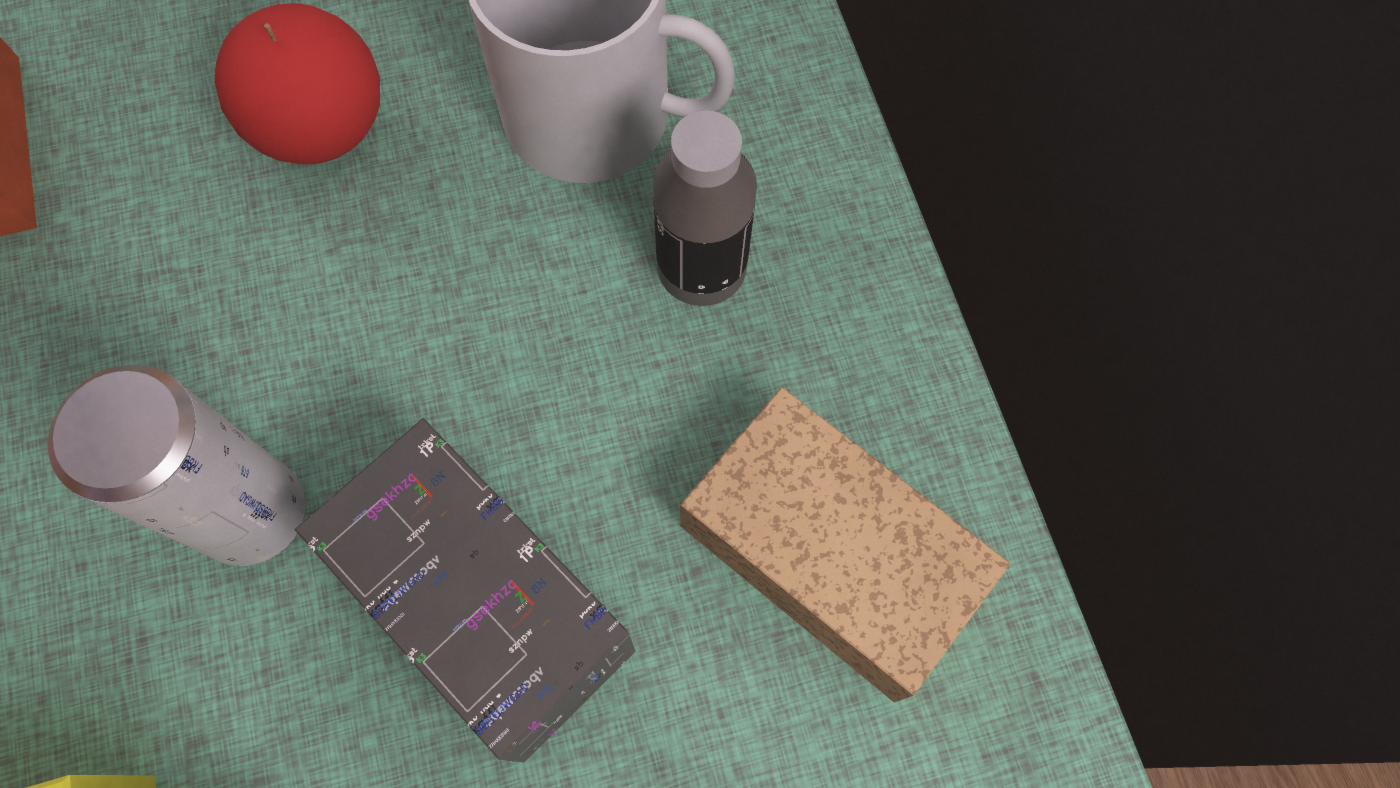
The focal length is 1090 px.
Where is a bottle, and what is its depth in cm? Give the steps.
Pixel: (704, 210)
Edge pixels: (654, 208), (754, 208)
Size in the image = 754 - 654 = 100 px
Actual size ≈ 4.5 cm
Distance from the camera = focal length · actual size / size in the image = 1090 · 4.5 / 100 = 49.0 cm
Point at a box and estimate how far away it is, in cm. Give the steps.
Pixel: (468, 593)
Edge pixels: (402, 651), (534, 534)
Size in the image = √((534 - 402)² + (651 - 534)²) = 176 px
Actual size ≈ 6.9 cm
Distance from the camera = focal length · actual size / size in the image = 1090 · 6.9 / 176 = 42.7 cm
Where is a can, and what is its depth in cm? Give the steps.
Pixel: (174, 466)
Edge pixels: (149, 528), (209, 407)
Size in the image = √((209 - 149)² + (528 - 407)²) = 135 px
Actual size ≈ 5.3 cm
Distance from the camera = focal length · actual size / size in the image = 1090 · 5.3 / 135 = 42.8 cm
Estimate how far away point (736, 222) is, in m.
0.488
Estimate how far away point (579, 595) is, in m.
0.439
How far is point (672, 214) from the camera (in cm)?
48.5
